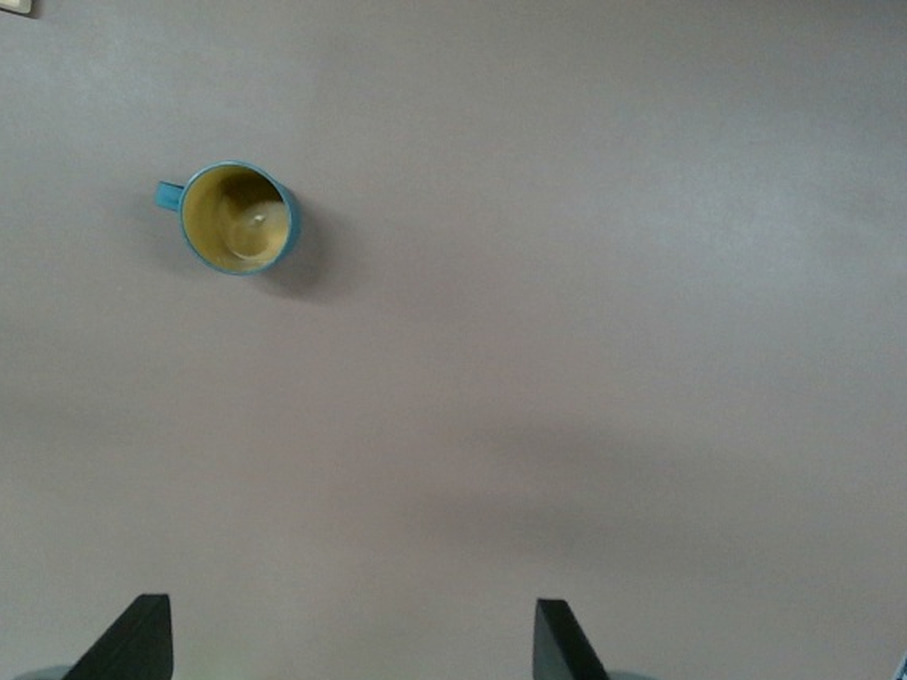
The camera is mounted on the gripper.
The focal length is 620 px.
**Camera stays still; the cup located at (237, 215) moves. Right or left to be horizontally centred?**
right

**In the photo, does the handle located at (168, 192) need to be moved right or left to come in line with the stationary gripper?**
right

